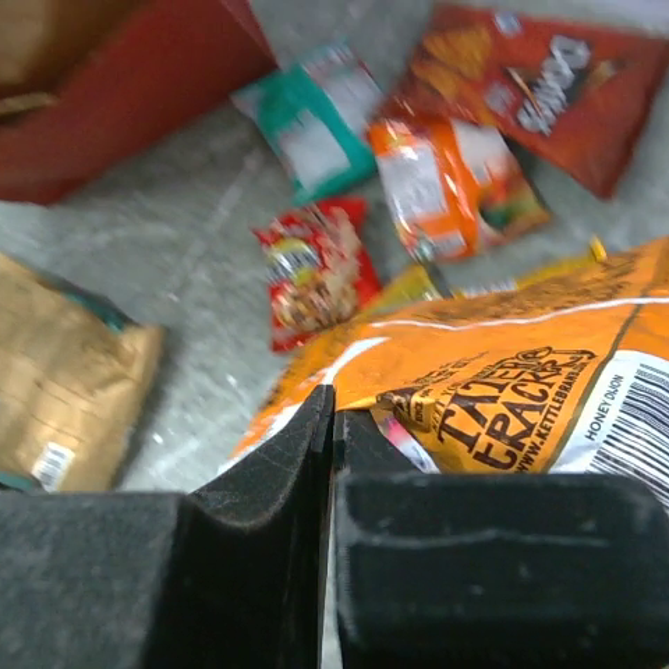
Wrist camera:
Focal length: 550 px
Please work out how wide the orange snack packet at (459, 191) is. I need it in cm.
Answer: 11.2 centimeters
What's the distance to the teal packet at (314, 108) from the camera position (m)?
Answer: 0.529 meters
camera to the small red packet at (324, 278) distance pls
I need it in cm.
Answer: 48.4 centimeters
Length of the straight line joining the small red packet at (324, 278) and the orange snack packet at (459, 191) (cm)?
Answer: 13.8 centimeters
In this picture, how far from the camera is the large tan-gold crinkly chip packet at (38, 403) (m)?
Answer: 0.518 meters
